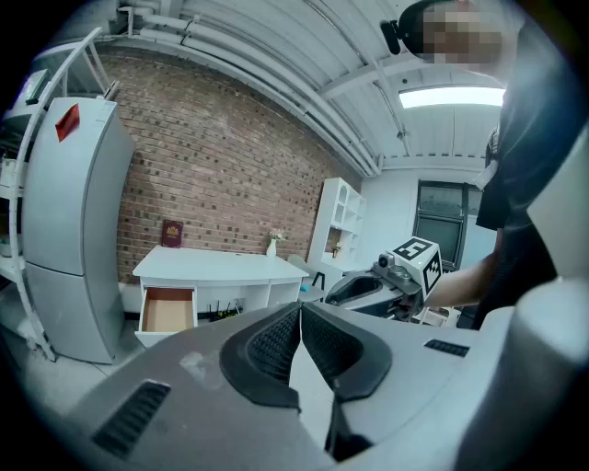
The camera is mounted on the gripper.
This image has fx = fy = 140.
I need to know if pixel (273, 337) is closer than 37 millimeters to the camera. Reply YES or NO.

NO

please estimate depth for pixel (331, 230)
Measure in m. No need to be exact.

It's 2.20 meters away.

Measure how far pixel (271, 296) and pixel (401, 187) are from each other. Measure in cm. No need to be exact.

It's about 282 centimeters.

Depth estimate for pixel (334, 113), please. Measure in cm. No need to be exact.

Close to 129 centimeters.

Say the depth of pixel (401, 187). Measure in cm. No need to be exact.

Around 219 centimeters.

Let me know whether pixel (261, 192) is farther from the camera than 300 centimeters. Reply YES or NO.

NO

